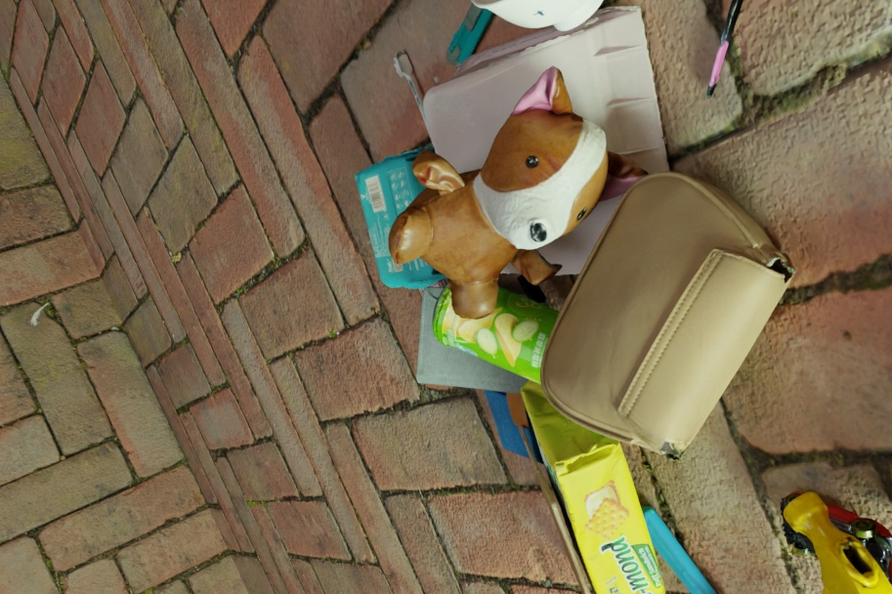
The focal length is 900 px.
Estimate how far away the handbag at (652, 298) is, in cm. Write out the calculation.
Endpoints: (730, 199), (593, 431)
True size ≈ 20.4 cm
Apparent size = sqrt((730 - 593)^2 + (431 - 199)^2) = 269 px
Distance from the camera = focal length * true size / apparent size = 900 * 20.4 / 269 = 68.3 cm
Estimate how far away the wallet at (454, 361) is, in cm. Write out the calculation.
Endpoints: (416, 379), (526, 379)
True size ≈ 11.1 cm
Apparent size = 526 - 416 = 110 px
Distance from the camera = focal length * true size / apparent size = 900 * 11.1 / 110 = 90.8 cm
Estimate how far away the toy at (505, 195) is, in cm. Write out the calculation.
Endpoints: (392, 261), (572, 106)
True size ≈ 18.6 cm
Apparent size = sqrt((572 - 392)^2 + (261 - 106)^2) = 238 px
Distance from the camera = focal length * true size / apparent size = 900 * 18.6 / 238 = 70.3 cm
